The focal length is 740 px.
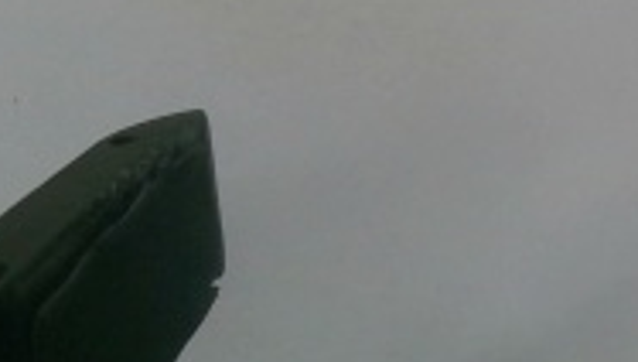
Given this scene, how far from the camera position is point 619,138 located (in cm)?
18.7

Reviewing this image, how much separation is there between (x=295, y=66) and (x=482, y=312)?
9.2 centimetres

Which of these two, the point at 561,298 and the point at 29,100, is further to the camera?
the point at 29,100

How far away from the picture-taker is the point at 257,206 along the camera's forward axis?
18.5 cm

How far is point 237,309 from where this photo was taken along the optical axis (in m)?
0.168

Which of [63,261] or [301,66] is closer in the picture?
[63,261]

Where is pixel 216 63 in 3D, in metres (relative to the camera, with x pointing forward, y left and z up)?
(0.218, 0.028, 0.034)

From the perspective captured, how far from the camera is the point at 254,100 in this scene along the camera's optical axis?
0.679 feet

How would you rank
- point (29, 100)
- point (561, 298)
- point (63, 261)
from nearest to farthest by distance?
point (63, 261) → point (561, 298) → point (29, 100)

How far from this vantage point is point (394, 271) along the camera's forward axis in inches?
6.68

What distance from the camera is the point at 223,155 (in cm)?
19.5

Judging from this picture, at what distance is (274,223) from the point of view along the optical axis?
0.181 metres

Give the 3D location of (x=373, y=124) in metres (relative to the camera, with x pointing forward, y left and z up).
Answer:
(0.198, -0.015, 0.015)

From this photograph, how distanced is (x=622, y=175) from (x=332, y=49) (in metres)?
0.090

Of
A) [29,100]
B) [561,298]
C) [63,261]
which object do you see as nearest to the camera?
[63,261]

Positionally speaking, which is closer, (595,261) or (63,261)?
(63,261)

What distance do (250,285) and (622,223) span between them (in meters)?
0.087

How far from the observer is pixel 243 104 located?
0.207m

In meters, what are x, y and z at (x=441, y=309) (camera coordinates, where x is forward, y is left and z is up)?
(0.162, -0.027, -0.028)

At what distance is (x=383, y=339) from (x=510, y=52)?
9.7 centimetres

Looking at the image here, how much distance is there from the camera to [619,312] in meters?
0.157

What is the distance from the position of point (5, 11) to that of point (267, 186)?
0.108m

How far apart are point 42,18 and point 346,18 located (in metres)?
0.089
